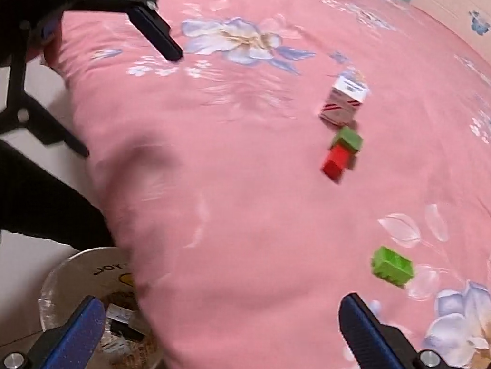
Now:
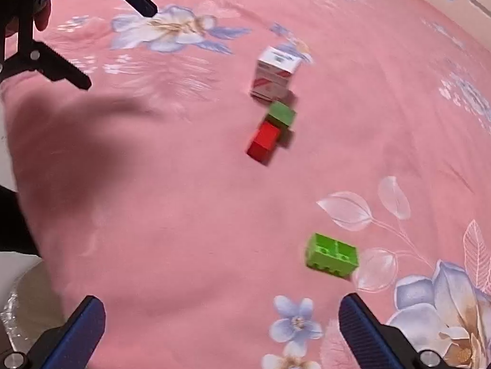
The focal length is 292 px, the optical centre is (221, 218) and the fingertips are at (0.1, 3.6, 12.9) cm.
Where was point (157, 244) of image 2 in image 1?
[255, 243]
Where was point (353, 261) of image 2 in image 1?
[410, 272]
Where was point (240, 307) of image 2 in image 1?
[327, 304]
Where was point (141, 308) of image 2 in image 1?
[242, 300]
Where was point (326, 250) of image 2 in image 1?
[390, 261]
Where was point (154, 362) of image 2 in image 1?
[252, 351]
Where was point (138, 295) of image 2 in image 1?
[238, 289]
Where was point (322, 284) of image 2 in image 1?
[385, 289]
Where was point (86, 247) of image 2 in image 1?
[190, 240]
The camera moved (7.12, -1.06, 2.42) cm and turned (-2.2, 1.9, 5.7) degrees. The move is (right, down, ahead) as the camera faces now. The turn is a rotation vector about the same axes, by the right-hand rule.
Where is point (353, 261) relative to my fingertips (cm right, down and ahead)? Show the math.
Same point in image 1: (410, 272)
Lens distortion: too large to triangulate
Depth ~ 22.4 cm
Right of the camera ~ 11.0 cm
Down from the camera ~ 3.6 cm
From the fingertips = (right, down, depth) - fingertips = (11.0, 3.6, 22.4) - (0.1, 3.6, 12.9) = (10.9, 0.0, 9.5) cm
Between the fingers? no
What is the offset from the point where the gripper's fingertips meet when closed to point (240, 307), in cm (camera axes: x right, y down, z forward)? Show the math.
Same point in image 1: (327, 304)
Lens distortion: too large to triangulate
Depth ~ 19.9 cm
Right of the camera ~ 1.4 cm
Down from the camera ~ 6.3 cm
From the fingertips = (right, down, depth) - fingertips = (1.4, 6.3, 19.9) - (0.1, 3.6, 12.9) = (1.3, 2.7, 7.0) cm
Between the fingers? no
